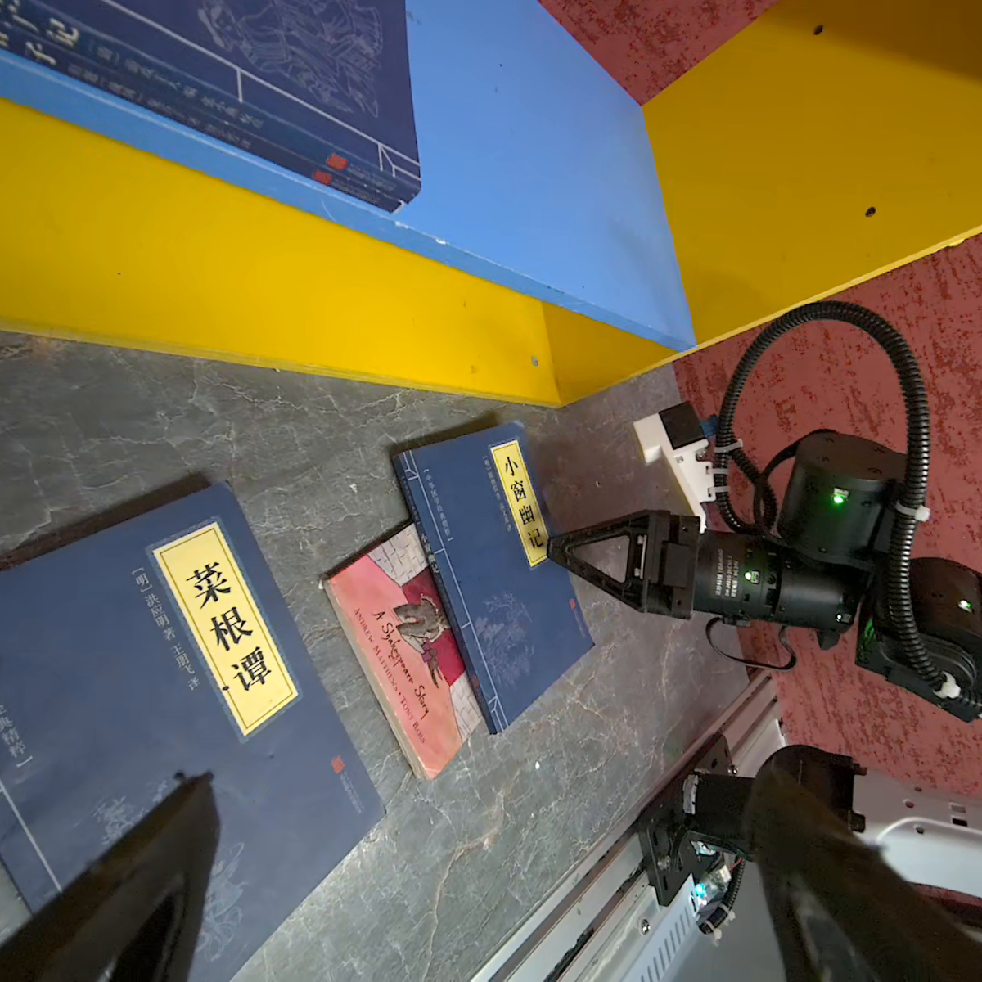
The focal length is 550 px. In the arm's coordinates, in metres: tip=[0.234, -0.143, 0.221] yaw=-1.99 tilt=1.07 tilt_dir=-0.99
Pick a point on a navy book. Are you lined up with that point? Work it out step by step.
Navy book: pixel (110, 669)
Going straight down, the gripper lands at: (129, 754)
Error right in the image: about -0.014 m
Error up in the image: about 0.031 m
Image right, in the arm's axes = (cos(yaw), sin(yaw)) = (cos(-1.99), sin(-1.99)) = (-0.407, -0.913)
Image up, in the arm's axes = (-sin(yaw), cos(yaw)) = (0.913, -0.407)
Move = error right * image right + error up * image up = -0.014 * (-0.407, -0.913) + 0.031 * (0.913, -0.407) = (0.034, 0.000) m
New position = tip + move = (0.234, -0.143) + (0.034, 0.000) = (0.268, -0.143) m
Length of the move = sqrt(0.034^2 + 0.000^2) = 0.034 m
Lined up (within 0.02 m)? 0.034 >= 0.02, so no
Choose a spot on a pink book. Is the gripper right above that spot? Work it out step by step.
Pink book: pixel (383, 591)
Going straight down, the gripper lands at: (129, 754)
Error right in the image: about 0.122 m
Error up in the image: about 0.080 m
Image right, in the arm's axes = (cos(yaw), sin(yaw)) = (cos(-1.99), sin(-1.99)) = (-0.407, -0.913)
Image up, in the arm's axes = (-sin(yaw), cos(yaw)) = (0.913, -0.407)
Move = error right * image right + error up * image up = 0.122 * (-0.407, -0.913) + 0.080 * (0.913, -0.407) = (0.023, -0.144) m
New position = tip + move = (0.234, -0.143) + (0.023, -0.144) = (0.257, -0.287) m
Length of the move = sqrt(0.023^2 + (-0.144)^2) = 0.146 m
Lined up (within 0.02 m)? 0.146 >= 0.02, so no
